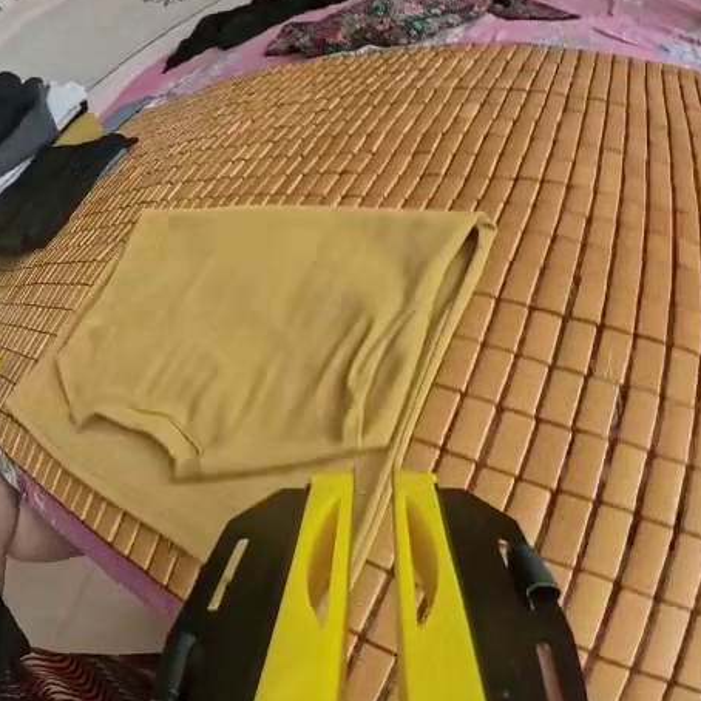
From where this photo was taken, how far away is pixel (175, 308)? roughly 0.389 m
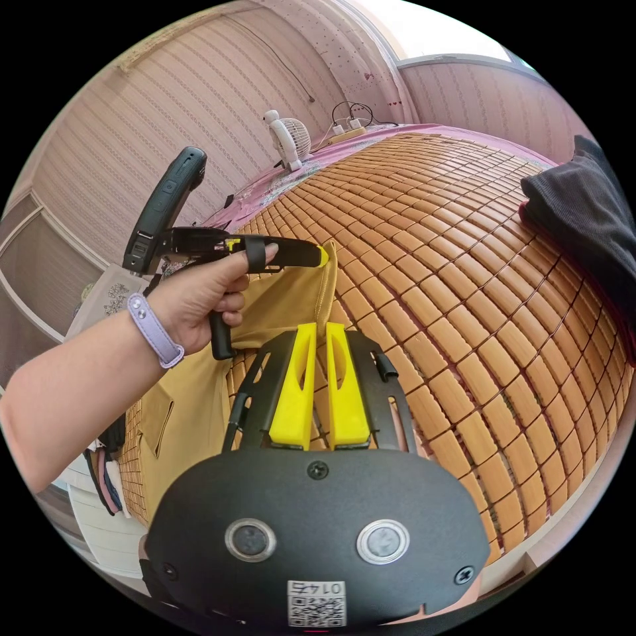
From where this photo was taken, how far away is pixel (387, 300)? roughly 0.160 m
